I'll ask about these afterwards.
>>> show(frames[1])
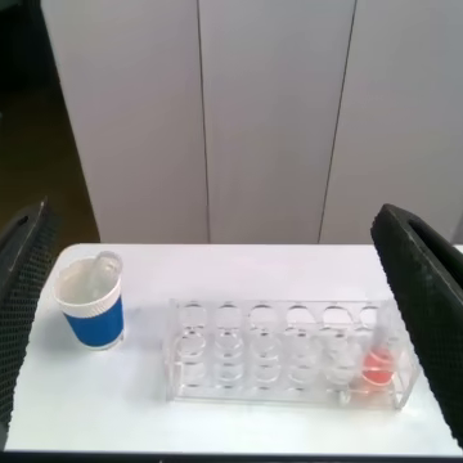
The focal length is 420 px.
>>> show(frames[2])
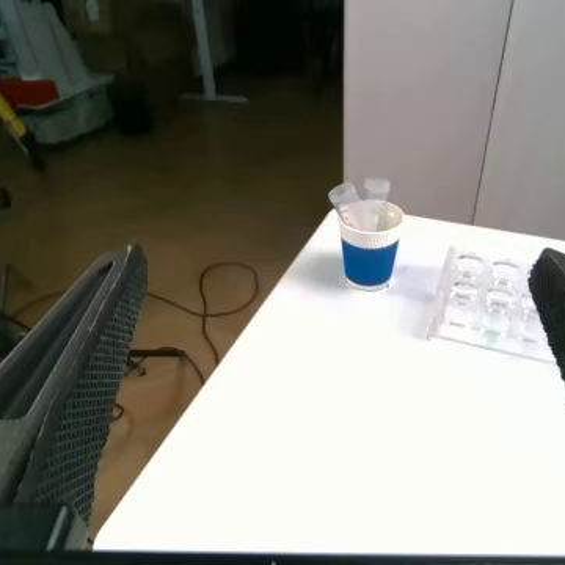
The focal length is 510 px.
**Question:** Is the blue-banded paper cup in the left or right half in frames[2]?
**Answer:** right

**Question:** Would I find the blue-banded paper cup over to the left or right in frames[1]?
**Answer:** left

